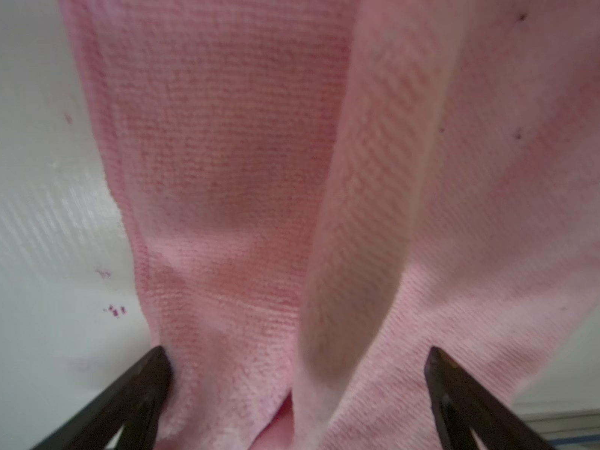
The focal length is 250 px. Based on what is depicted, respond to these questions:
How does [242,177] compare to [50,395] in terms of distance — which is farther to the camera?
[50,395]

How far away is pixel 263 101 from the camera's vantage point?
0.227 feet

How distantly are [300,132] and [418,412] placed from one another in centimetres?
15.3

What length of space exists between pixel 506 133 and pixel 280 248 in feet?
0.276

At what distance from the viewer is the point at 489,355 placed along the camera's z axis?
0.139 meters

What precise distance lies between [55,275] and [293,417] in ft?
0.360

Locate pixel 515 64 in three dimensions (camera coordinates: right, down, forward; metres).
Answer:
(0.064, -0.045, 0.078)

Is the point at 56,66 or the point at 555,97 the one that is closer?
the point at 56,66

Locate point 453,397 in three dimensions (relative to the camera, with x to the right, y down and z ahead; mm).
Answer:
(47, 50, 80)

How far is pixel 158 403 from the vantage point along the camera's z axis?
0.088m

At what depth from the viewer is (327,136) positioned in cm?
7.6

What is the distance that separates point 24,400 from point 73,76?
15.8 cm

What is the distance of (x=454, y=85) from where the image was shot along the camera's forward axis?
0.255 feet

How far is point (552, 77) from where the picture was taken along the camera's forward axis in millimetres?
81

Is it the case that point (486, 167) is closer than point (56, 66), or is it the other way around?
point (56, 66)

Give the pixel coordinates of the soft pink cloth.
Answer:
[227,155]

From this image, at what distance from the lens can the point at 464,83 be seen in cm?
7.8

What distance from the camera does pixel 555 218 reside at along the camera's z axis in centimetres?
10.4
